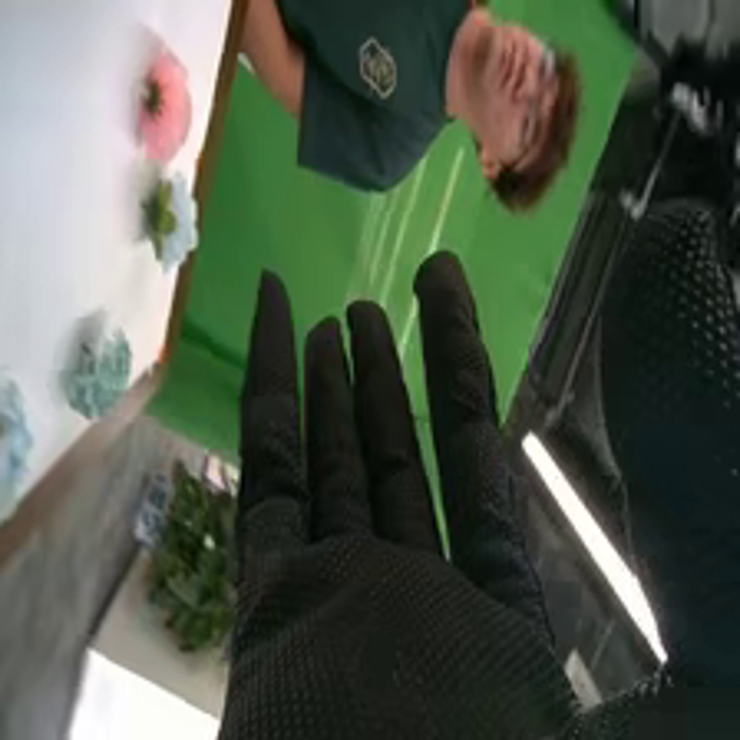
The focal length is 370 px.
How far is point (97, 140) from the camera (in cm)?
23.5
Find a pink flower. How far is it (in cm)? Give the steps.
Position in the image: (166, 97)
Opposite edges: (140, 107), (189, 107)
Apparent span = 189 - 140 = 49 px
Physical span ~ 3.4 cm
Depth = focal length * physical span / apparent span = 370 * 3.4 / 49 = 25.7 cm
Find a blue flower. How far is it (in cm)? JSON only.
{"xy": [18, 444], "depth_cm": 20.3}
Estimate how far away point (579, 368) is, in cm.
254.0
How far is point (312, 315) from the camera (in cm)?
142.4
